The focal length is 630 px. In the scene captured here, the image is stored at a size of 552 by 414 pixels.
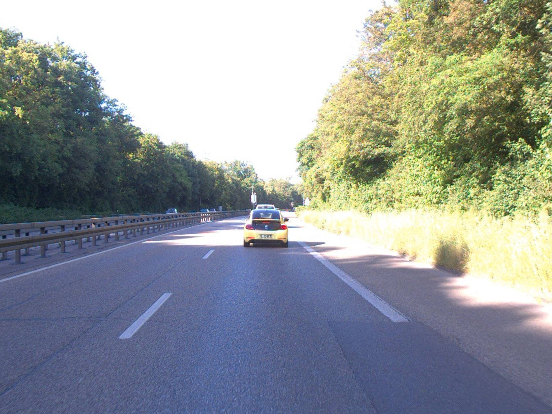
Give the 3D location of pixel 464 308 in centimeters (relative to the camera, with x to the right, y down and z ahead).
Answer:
(297, 153, 992)

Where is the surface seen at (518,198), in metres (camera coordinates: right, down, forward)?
(7.61, -0.24, 19.77)

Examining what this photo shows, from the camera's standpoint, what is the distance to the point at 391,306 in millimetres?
10047

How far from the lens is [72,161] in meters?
69.4

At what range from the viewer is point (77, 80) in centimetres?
7521

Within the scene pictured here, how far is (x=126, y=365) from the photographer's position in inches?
239

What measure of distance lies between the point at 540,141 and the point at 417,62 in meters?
9.06

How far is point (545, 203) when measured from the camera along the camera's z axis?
724 inches

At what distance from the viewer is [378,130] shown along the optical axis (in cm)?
4098

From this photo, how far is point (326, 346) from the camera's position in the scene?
23.1 ft

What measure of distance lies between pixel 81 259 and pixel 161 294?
7619 millimetres

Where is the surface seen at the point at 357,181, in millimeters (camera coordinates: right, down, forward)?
(6502, -1888, 49979)

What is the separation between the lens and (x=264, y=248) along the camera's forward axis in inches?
912

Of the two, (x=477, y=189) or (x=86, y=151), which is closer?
(x=477, y=189)

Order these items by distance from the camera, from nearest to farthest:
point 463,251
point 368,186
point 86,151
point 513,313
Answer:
1. point 513,313
2. point 463,251
3. point 368,186
4. point 86,151

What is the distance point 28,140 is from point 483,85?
4476cm

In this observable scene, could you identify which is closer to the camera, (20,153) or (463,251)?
(463,251)

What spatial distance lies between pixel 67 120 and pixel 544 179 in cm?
6401

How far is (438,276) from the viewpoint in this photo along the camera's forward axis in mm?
14753

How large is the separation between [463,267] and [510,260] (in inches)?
96.4

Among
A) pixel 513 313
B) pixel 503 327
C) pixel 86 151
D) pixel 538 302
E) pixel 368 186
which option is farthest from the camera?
pixel 86 151

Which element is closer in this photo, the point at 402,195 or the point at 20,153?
the point at 402,195

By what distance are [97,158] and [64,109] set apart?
6.76 meters
